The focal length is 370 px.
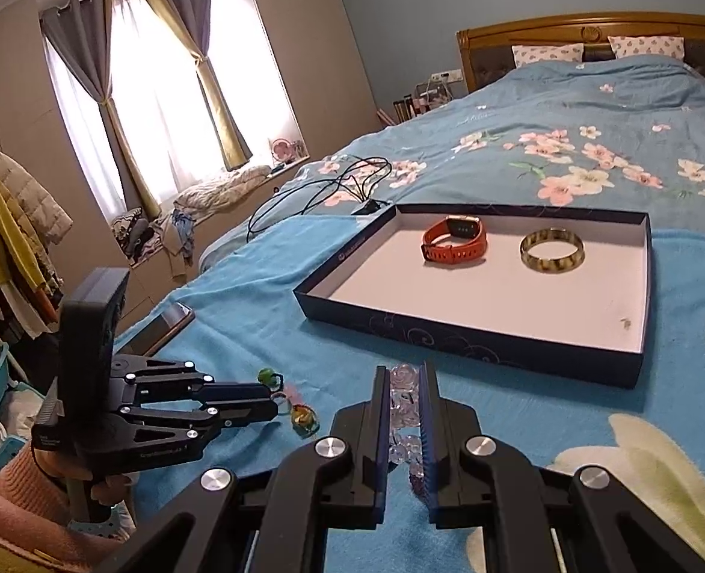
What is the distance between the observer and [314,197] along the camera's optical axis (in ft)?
3.271

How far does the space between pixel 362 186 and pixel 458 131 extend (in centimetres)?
37.2

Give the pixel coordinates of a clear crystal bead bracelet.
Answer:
[404,411]

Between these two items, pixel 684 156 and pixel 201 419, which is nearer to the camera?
pixel 201 419

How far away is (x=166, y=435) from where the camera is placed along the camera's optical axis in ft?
0.640

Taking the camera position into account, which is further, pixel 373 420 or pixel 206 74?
pixel 206 74

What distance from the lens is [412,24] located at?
7.197 feet

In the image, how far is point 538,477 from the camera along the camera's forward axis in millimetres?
63

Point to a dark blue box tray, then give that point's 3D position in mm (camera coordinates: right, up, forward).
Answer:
(460, 342), at (74, -39, 244)

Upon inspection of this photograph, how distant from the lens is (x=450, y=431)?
87 millimetres

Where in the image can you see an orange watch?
[455,240]

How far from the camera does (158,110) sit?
2089 mm

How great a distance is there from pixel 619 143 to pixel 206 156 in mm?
2537

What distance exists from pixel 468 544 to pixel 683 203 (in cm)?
59.1

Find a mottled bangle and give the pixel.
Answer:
(551,249)

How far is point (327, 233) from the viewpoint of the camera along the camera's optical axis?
0.530 meters

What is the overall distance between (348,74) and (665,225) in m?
2.826

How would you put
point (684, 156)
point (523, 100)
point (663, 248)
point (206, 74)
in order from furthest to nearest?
point (206, 74), point (523, 100), point (684, 156), point (663, 248)

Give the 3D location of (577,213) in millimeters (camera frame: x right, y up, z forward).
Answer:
(217, 72, 308)

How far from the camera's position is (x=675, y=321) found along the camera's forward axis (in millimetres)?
190

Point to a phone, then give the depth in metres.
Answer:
[165,327], 0.449 metres

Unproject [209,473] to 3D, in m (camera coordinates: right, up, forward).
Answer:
(-0.033, -0.041, 0.070)
